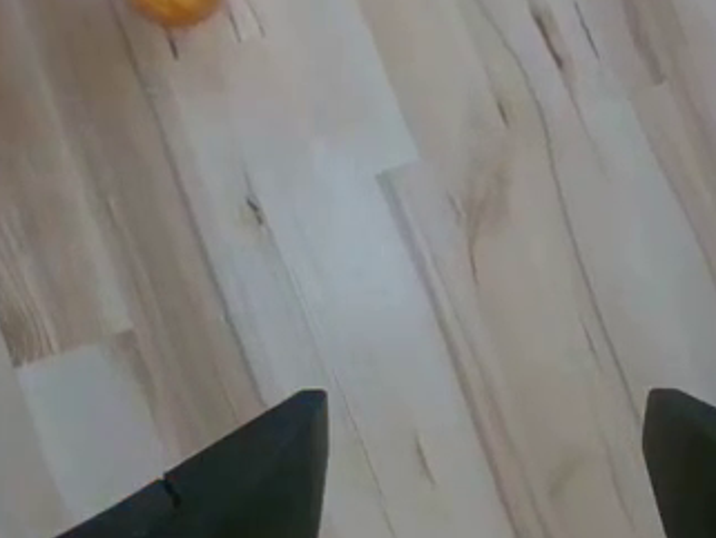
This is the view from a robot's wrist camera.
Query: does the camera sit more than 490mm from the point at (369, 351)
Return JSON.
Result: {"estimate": false}
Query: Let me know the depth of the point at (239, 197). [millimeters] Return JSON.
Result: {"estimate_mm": 296}
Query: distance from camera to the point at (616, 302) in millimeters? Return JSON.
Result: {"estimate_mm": 313}
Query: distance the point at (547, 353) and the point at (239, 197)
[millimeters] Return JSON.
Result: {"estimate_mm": 144}
